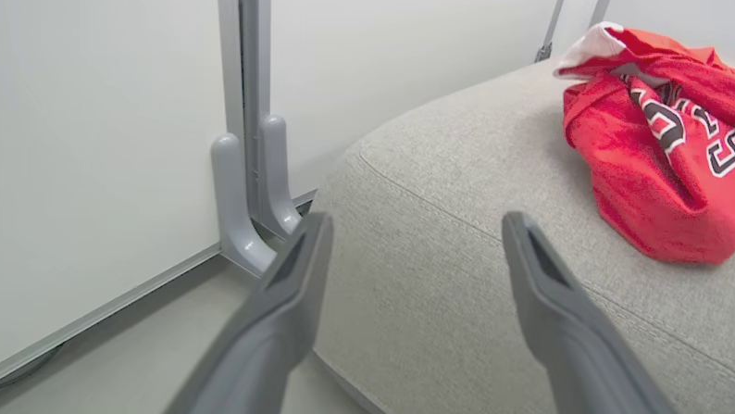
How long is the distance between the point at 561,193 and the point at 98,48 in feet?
1.40

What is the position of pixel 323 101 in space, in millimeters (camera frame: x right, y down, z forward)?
(-67, -164, 716)

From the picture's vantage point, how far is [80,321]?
55.5 centimetres

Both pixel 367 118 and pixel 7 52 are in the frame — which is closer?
pixel 7 52

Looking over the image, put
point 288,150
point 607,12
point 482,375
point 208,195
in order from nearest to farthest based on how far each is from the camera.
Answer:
point 482,375
point 208,195
point 288,150
point 607,12

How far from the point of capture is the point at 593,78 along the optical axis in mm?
353

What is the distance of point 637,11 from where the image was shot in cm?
119.4

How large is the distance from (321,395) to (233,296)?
0.21 meters

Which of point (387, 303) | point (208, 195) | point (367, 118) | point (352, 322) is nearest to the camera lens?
point (387, 303)

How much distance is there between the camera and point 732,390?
22.8 cm

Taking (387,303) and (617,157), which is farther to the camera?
(387,303)

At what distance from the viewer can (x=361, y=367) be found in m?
0.43

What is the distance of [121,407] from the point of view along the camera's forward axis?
0.56 m

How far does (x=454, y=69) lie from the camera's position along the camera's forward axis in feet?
3.28

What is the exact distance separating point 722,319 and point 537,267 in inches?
9.79

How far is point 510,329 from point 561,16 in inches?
54.85

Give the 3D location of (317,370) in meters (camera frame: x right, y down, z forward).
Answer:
(-0.062, 0.208, 0.598)

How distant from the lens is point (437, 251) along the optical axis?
0.34 meters

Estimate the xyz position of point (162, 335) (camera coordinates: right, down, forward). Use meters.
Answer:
(-0.265, 0.168, 0.637)

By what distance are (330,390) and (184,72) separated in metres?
0.41

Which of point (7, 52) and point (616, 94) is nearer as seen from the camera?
point (616, 94)

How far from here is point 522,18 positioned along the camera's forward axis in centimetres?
116.5

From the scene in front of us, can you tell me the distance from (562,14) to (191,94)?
1279 millimetres
